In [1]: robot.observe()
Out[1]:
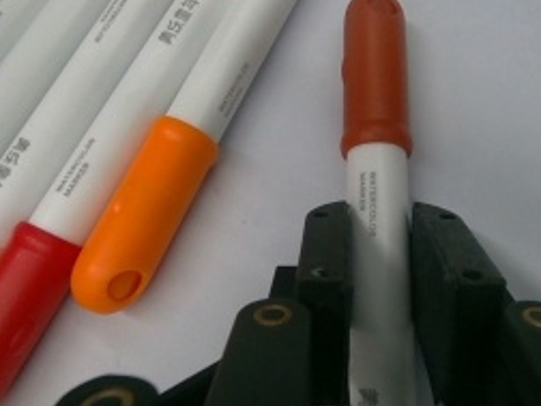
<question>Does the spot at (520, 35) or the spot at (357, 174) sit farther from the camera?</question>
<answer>The spot at (520, 35).</answer>
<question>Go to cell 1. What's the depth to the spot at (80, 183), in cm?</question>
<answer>11.7 centimeters.</answer>
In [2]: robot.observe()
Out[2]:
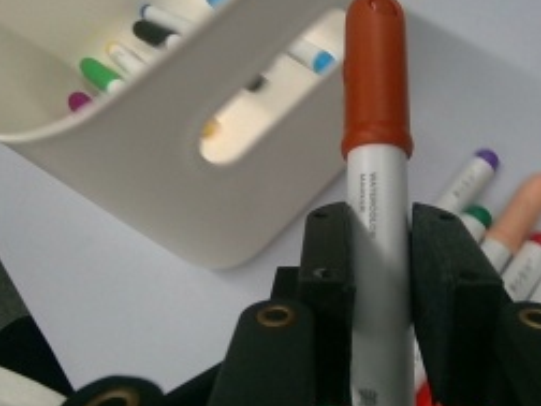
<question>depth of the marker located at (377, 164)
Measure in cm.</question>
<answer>10.1 centimeters.</answer>
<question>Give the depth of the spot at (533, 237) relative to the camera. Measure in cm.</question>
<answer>21.3 centimeters.</answer>
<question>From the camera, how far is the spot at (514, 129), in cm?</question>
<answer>25.4 centimeters.</answer>
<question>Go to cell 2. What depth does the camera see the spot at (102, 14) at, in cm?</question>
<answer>38.2 centimeters.</answer>
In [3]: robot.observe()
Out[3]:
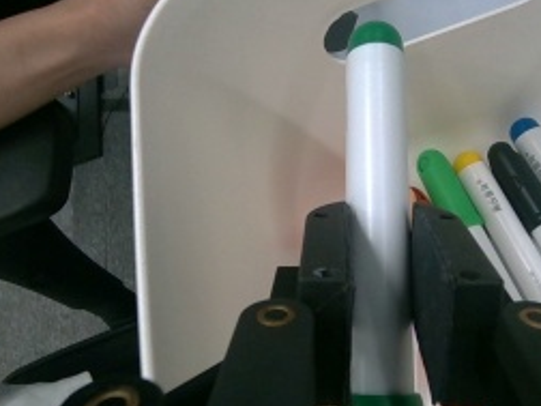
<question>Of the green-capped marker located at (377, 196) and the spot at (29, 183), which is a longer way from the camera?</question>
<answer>The spot at (29, 183).</answer>
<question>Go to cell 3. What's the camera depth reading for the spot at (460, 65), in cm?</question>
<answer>18.4 centimeters.</answer>
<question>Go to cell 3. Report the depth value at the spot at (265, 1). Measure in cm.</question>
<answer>14.6 centimeters.</answer>
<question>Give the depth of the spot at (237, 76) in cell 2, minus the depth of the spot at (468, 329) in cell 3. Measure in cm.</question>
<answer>10.0 centimeters.</answer>
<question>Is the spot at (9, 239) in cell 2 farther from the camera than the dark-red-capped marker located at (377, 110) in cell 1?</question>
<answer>Yes.</answer>
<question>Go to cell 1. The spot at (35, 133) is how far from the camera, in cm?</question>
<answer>12.4 centimeters.</answer>
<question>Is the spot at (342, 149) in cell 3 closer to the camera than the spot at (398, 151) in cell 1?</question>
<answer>No.</answer>
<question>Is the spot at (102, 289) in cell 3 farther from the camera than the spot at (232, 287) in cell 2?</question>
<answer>Yes.</answer>
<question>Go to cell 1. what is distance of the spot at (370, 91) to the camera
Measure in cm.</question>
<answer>9.4 centimeters.</answer>
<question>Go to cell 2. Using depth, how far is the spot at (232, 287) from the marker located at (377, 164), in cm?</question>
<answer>18.3 centimeters.</answer>
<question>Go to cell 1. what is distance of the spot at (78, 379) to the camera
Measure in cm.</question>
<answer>11.6 centimeters.</answer>
